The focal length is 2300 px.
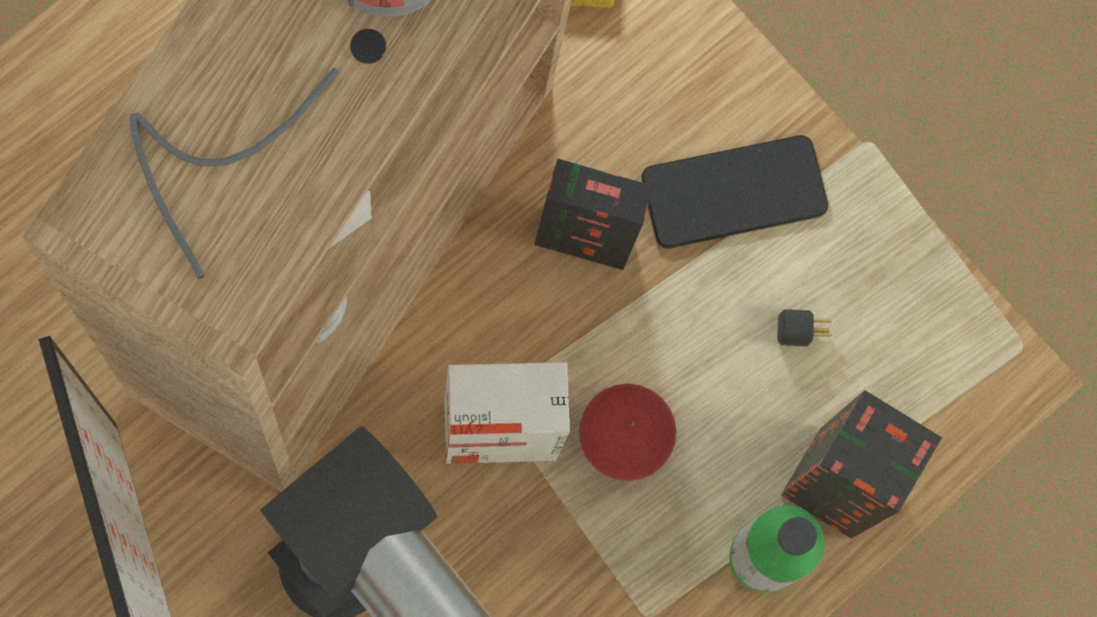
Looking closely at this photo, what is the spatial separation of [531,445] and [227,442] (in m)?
0.252

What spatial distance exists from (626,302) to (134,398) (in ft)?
1.447

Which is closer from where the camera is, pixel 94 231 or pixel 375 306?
pixel 94 231

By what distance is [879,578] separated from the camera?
269.6 centimetres

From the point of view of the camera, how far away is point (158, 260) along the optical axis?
4.698 feet

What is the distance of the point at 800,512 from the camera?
188.9cm

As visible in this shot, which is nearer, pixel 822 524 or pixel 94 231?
pixel 94 231

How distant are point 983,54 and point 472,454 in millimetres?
1152

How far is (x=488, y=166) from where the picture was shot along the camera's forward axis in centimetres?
205.5

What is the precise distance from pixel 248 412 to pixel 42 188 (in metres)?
0.540

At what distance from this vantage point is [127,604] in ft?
4.980

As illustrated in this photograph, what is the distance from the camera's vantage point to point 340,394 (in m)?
2.004

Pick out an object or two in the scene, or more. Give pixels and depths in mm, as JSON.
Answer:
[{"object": "plug", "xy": [799, 327], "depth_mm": 2028}, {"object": "box", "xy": [592, 214], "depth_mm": 1905}]

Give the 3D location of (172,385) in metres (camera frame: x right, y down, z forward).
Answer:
(-0.281, 0.057, 1.714)

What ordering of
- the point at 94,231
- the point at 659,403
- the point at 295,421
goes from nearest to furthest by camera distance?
the point at 94,231
the point at 295,421
the point at 659,403

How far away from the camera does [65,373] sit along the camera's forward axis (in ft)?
5.155

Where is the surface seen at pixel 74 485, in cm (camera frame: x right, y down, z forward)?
(-41.1, 15.3, 198.7)

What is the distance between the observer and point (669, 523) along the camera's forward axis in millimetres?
2013
